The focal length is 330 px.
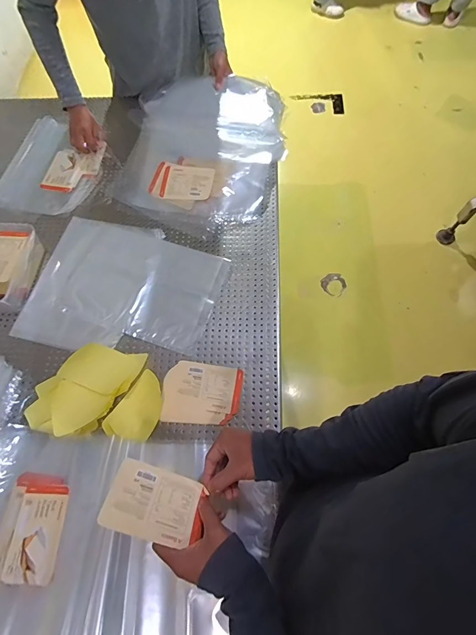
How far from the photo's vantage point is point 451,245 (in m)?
1.712

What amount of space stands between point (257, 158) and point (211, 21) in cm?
41.2

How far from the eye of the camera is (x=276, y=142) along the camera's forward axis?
0.834 meters

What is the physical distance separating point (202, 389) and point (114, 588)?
1.058ft

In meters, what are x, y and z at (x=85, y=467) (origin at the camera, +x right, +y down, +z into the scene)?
(-0.255, 0.251, 0.552)

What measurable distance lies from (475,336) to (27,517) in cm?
173.0

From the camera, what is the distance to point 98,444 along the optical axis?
0.574 meters

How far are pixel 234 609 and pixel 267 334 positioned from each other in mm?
420

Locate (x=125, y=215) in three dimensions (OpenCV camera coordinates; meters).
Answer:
(-0.271, -0.245, 0.797)

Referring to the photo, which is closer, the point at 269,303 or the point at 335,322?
the point at 269,303

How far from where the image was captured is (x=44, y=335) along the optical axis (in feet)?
2.230

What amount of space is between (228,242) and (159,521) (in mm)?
551

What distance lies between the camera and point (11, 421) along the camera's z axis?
1.957 feet

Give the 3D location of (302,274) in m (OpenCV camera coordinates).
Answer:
(0.316, -0.210, 1.625)

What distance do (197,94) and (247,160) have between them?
0.251m

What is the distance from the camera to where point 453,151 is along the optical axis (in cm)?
197.5

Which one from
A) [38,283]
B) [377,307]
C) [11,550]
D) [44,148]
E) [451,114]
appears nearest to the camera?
[11,550]

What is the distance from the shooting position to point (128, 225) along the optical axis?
78.6 cm

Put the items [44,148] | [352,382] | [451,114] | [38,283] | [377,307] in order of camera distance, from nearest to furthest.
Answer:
[38,283], [44,148], [352,382], [377,307], [451,114]

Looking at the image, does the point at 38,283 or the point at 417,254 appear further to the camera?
the point at 417,254

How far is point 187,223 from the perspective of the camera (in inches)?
30.70

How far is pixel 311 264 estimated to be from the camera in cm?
164.6
